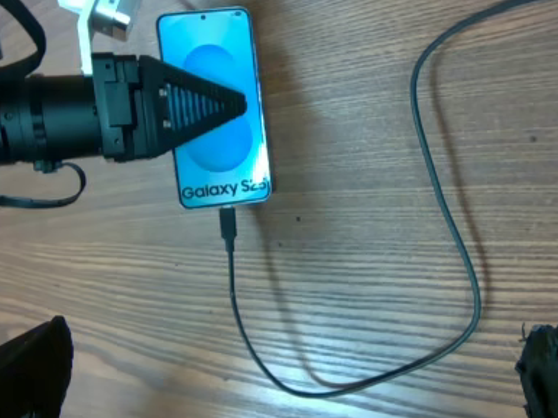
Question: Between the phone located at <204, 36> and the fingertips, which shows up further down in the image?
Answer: the fingertips

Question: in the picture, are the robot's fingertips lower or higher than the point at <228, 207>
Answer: lower

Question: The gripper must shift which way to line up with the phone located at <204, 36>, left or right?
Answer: left

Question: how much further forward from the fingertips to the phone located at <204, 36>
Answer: 27.9 cm

